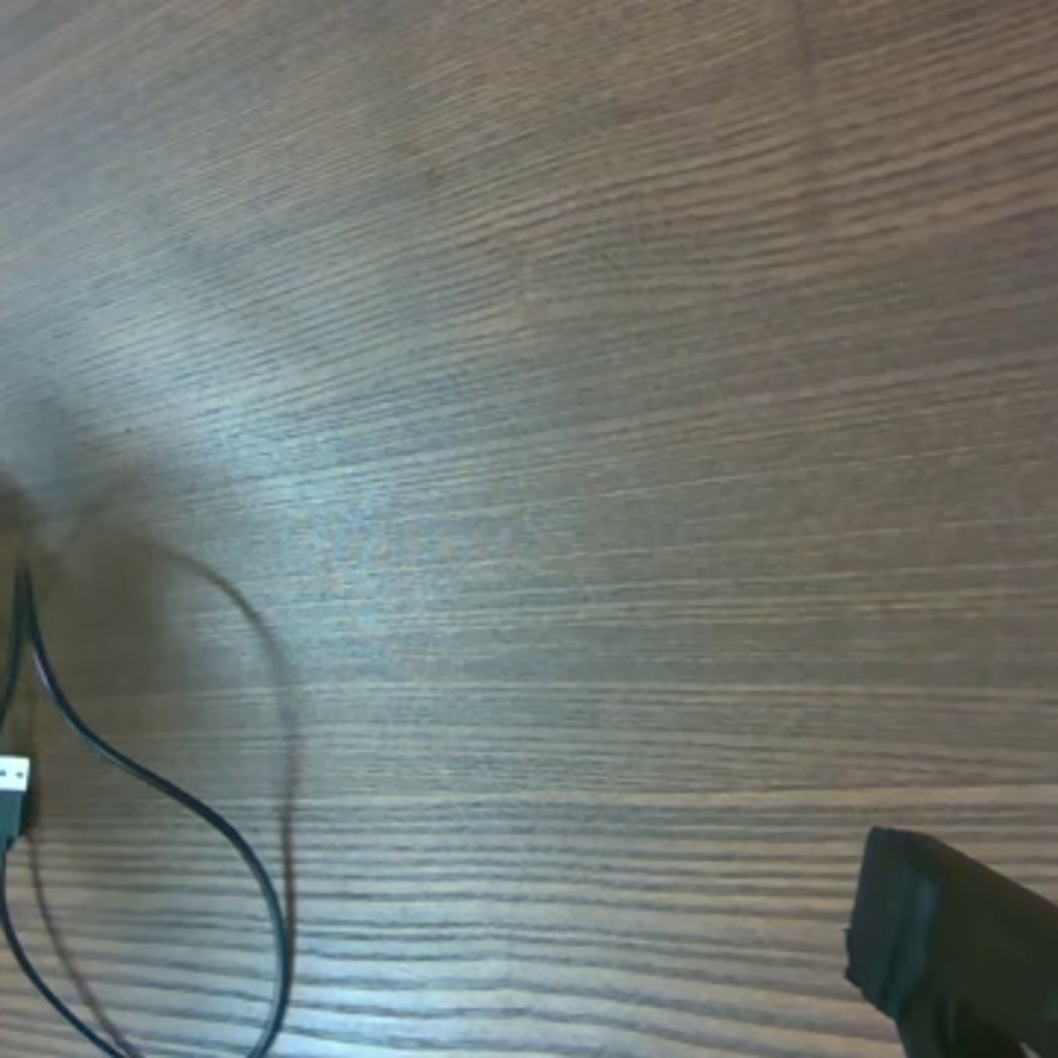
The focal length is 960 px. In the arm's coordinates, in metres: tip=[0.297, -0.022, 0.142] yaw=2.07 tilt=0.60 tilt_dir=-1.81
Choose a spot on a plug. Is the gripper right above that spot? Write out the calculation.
Plug: at (13, 765)
Spot straight below the gripper: (708, 650)
Gap right in the picture: about -0.254 m
Gap up in the picture: about -0.064 m
Picture right, in the arm's axes = (cos(yaw), sin(yaw)) = (cos(2.07), sin(2.07)) = (-0.479, 0.878)
Picture up, in the arm's axes = (-sin(yaw), cos(yaw)) = (-0.878, -0.479)
Move = gap right * picture right + gap up * picture up = -0.254 * (-0.479, 0.878) + (-0.064) * (-0.878, -0.479) = (0.178, -0.192) m
New position = tip + move = (0.297, -0.022) + (0.178, -0.192) = (0.475, -0.214) m
Length of the move = sqrt(0.178^2 + (-0.192)^2) = 0.262 m
Lined up (within 0.02 m)? 0.262 >= 0.02, so no
